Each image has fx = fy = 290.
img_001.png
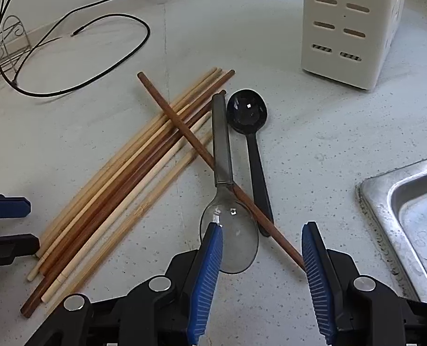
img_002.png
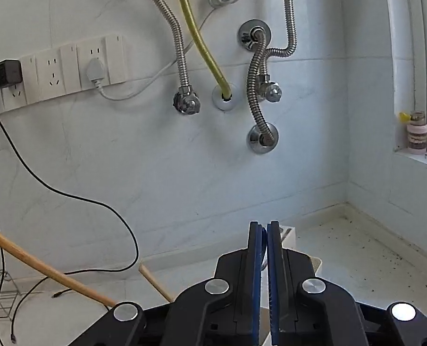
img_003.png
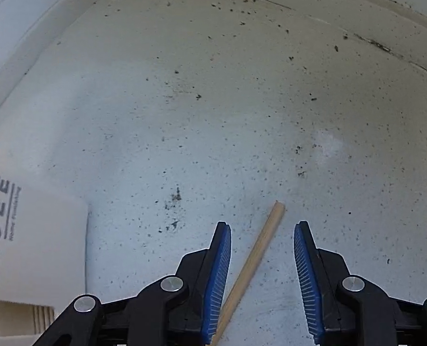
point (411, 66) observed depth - 0.166 meters
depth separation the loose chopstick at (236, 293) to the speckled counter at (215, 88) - 0.052 meters
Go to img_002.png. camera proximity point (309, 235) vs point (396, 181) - Point (396, 181)
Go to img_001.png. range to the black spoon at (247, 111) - 0.227 meters
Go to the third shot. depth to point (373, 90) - 0.169 meters
